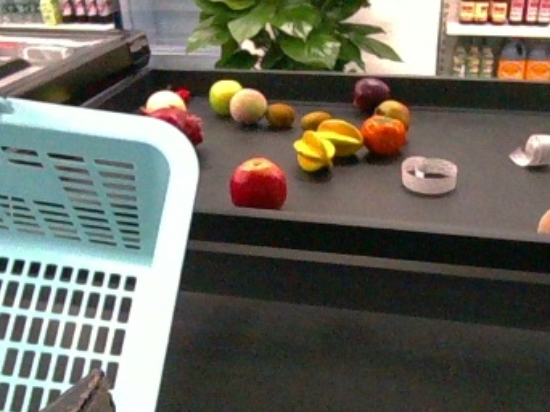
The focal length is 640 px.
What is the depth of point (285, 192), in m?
1.08
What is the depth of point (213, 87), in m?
1.50
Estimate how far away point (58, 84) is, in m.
1.31
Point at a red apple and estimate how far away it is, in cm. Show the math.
Location: (256, 182)
Opposite edges: (230, 183), (285, 183)
Size in the image = 285 - 230 = 55 px
Real size ≈ 9.0 cm
Distance from the camera = focal length * real size / size in the image = 640 * 9.0 / 55 = 104.7 cm
